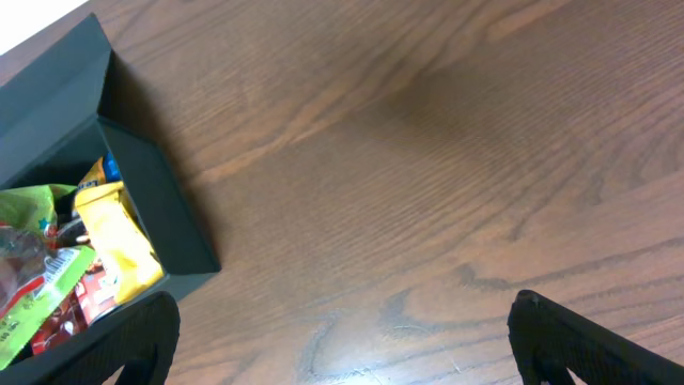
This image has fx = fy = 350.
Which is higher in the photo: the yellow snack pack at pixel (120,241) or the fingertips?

the yellow snack pack at pixel (120,241)

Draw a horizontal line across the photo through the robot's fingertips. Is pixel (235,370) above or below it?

below

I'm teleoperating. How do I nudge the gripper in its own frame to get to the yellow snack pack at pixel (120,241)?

19.7 centimetres left, 9.8 centimetres down, 18.9 centimetres forward

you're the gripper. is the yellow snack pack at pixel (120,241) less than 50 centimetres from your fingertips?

yes

